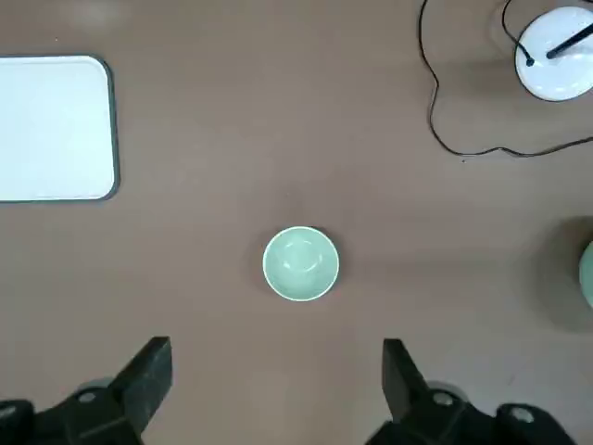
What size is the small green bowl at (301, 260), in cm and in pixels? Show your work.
Real size ≈ 12.4 cm
Edge pixels: (262, 263), (338, 263)
Size in the image = 338 - 262 = 76 px
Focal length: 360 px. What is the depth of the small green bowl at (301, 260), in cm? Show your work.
Distance = focal length * real size / size in the image = 360 * 12.4 / 76 = 58.7 cm
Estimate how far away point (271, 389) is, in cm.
65.1
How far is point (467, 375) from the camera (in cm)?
63.2
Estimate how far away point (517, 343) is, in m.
0.622
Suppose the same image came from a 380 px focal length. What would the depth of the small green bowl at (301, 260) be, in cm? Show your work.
Distance = focal length * real size / size in the image = 380 * 12.4 / 76 = 62.0 cm
